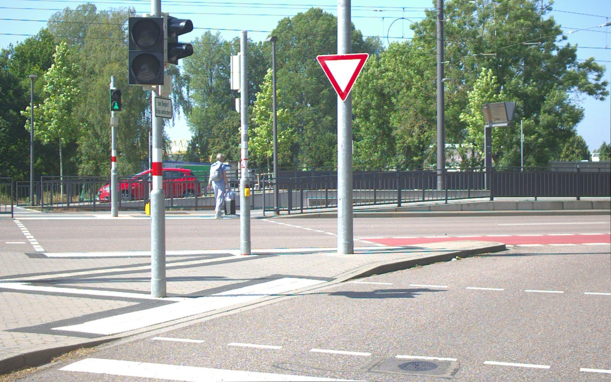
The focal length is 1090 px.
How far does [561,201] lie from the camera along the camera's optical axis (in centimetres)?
3094

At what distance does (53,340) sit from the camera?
9135 millimetres

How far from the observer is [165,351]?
8.78 metres

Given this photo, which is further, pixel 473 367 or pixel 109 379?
pixel 473 367

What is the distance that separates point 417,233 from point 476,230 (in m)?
1.62

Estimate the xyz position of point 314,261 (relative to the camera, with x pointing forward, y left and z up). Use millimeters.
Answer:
(16319, -164, -1098)

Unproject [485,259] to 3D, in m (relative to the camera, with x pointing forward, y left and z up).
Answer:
(17.33, -2.89, -1.14)

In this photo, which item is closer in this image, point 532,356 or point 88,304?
point 532,356

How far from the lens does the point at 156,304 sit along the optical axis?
11.7 meters

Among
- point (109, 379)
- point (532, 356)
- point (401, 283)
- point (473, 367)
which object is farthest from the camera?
point (401, 283)

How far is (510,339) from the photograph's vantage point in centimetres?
962

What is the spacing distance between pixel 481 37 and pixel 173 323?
70239mm

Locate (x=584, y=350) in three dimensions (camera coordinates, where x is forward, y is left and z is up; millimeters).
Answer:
(9214, -2373, -1370)

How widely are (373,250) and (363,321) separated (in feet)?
23.0

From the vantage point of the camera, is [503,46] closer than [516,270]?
No

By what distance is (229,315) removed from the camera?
11.1 m

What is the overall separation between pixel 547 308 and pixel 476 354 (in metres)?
3.02

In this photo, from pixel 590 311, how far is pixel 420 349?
10.3ft

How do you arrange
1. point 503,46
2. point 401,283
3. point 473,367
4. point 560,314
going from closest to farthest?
point 473,367 → point 560,314 → point 401,283 → point 503,46

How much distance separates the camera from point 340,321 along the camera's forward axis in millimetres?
10637

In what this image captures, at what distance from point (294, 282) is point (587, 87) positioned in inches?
2707

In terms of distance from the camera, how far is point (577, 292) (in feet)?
42.9

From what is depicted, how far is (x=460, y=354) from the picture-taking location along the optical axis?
353 inches
